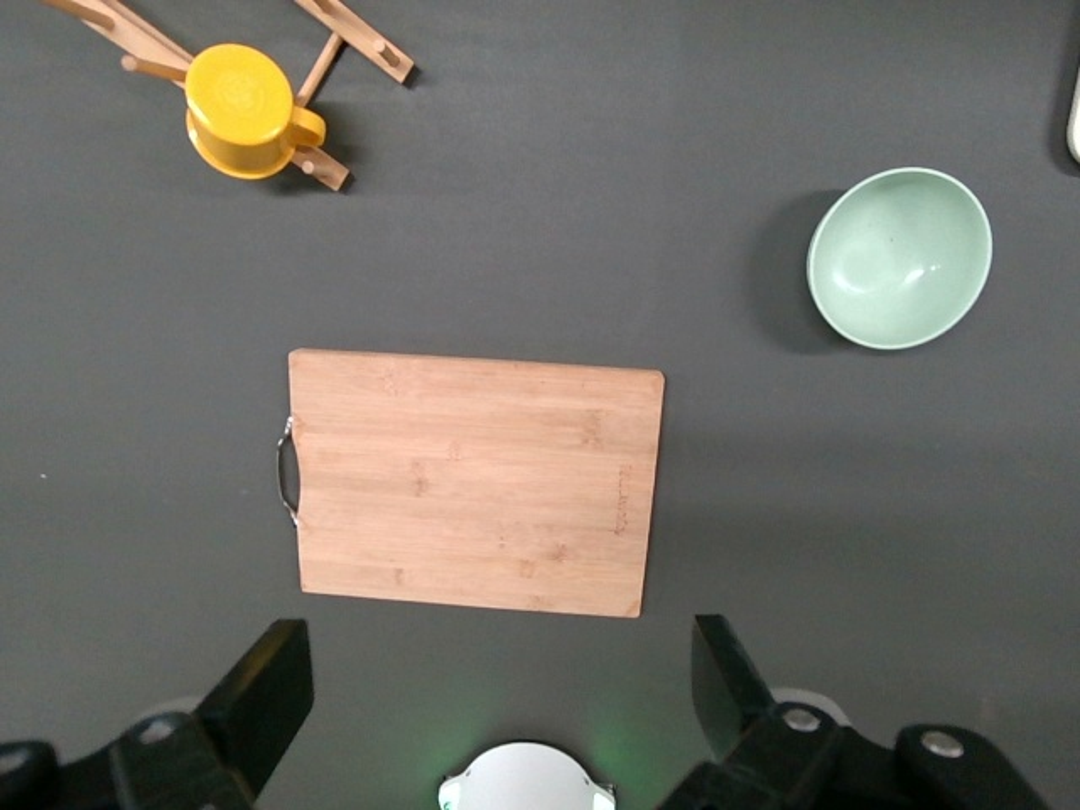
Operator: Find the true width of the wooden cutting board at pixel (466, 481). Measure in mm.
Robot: 326 millimetres.
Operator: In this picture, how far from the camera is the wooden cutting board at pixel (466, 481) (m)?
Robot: 0.597 metres.
